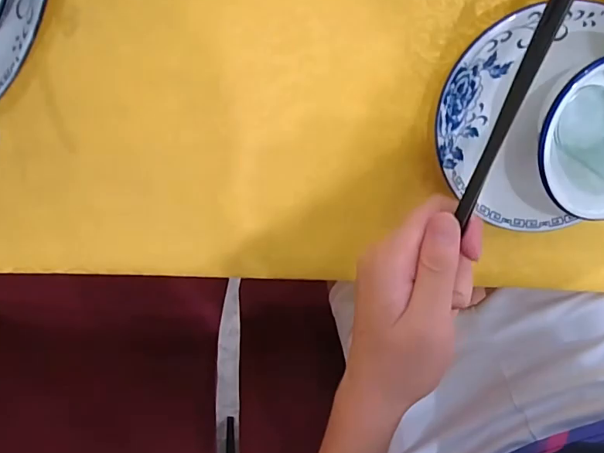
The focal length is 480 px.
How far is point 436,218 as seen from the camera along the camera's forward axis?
0.237 m

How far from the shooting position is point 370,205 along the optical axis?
307mm

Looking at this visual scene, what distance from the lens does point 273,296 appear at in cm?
68.3

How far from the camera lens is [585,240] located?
0.329m

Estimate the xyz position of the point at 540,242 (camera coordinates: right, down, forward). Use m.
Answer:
(0.180, 0.010, 0.328)

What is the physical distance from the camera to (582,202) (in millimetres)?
255

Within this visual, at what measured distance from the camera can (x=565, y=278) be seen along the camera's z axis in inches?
13.80

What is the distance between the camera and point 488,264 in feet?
1.102

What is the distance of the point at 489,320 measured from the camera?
44.7 centimetres

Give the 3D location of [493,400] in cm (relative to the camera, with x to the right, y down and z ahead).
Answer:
(18.3, 17.2, 41.6)

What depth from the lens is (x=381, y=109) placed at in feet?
0.898
